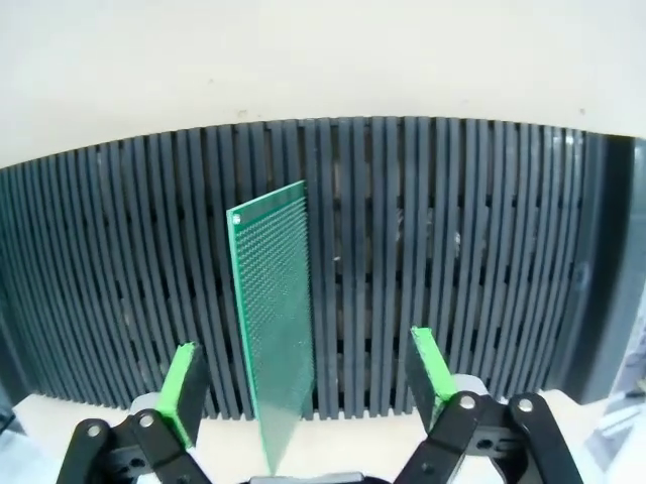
**Question:** Quick one: depth of point x=449, y=309? Report lengths in cm.
**Answer:** 19.5

**Question:** For this image, determine the depth of point x=401, y=345. Report lengths in cm.
**Answer:** 20.0

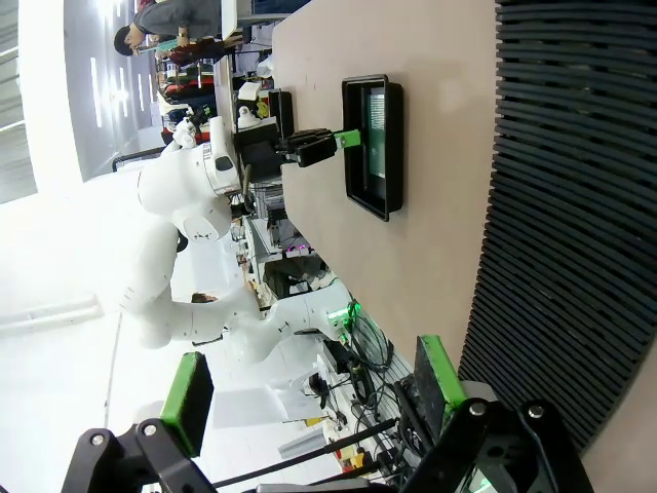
**Question:** Quick one: depth of the rack at x=575, y=205? Report lengths in cm.
**Answer:** 22.5

**Question:** For this image, determine the depth of point x=291, y=244. Report lengths in cm.
**Answer:** 342.5

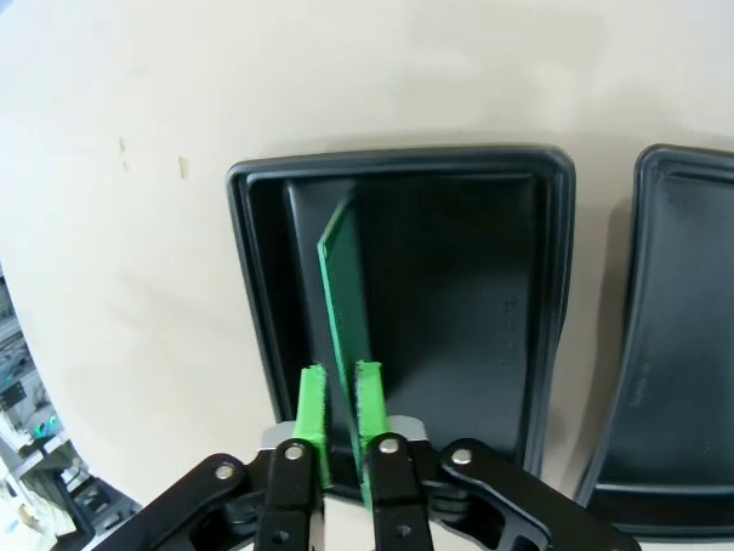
**Question:** Quick one: depth of point x=144, y=284? Report lengths in cm.
**Answer:** 28.0

**Question:** For this image, determine the depth of the glossy black tray at x=558, y=285. Report lengths in cm.
**Answer:** 14.6

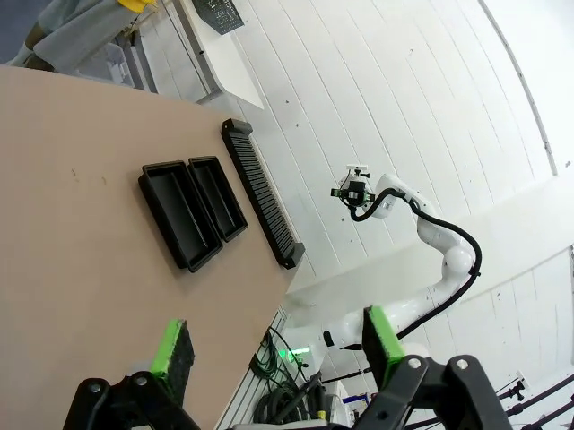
**Question:** Quick one: depth of point x=421, y=39? Report lengths in cm.
**Answer:** 172.6

**Question:** For this image, determine the depth of the trays at x=190, y=210. Report lengths in cm.
**Answer:** 60.6

